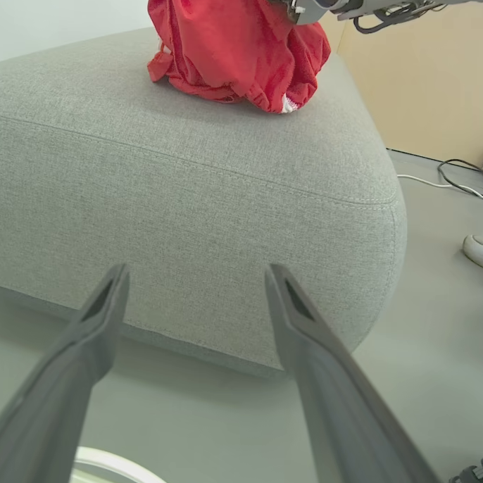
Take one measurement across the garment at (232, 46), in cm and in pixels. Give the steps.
Real span: about 17.0 cm
Edges: (157, 31), (321, 65)
Apparent span = sqrt((321 - 157)^2 + (65 - 31)^2) = 167 px
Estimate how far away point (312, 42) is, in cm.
34.0
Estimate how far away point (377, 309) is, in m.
0.358
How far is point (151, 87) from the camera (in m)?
0.375
